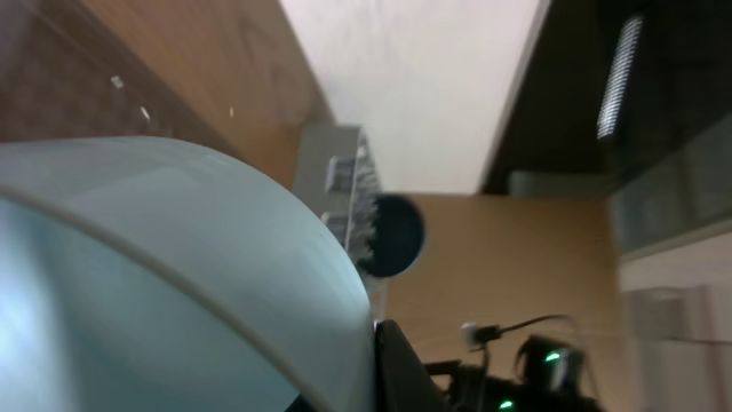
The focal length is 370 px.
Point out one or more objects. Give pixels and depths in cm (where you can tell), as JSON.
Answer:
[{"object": "bowl", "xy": [150, 275]}, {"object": "blue plate", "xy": [394, 234], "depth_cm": 91.5}]

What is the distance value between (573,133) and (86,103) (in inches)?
43.18

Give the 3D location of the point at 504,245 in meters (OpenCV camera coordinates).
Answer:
(0.426, 0.121, 1.163)

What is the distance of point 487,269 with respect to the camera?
1149 mm

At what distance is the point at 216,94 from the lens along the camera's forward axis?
1.264 feet

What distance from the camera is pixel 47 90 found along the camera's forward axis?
8.46 inches

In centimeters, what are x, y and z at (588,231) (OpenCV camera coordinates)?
(67.8, 7.7, 114.0)

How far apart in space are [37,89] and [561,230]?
4.058 feet

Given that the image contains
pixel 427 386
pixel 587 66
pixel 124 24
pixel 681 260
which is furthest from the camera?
pixel 681 260

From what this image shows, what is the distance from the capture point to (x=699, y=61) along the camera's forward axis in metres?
1.226

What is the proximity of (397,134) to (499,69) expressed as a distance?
0.293m

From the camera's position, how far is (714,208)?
1.127 metres

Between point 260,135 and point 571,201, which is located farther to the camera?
point 571,201

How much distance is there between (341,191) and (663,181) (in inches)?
49.73

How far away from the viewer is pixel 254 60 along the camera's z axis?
461 mm

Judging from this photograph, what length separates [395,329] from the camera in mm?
85

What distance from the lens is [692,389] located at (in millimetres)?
1133

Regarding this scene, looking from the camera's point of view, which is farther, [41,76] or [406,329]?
[406,329]
